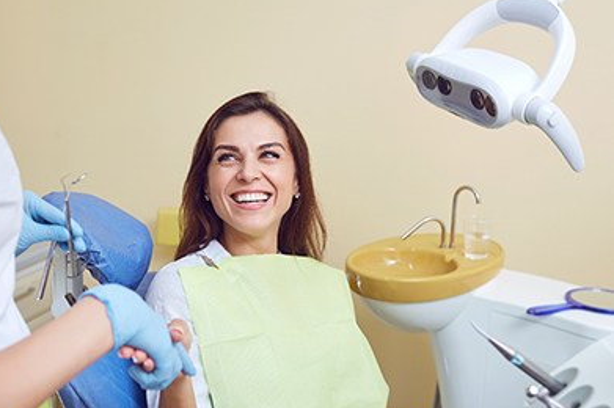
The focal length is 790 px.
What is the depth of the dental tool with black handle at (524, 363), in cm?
78.9
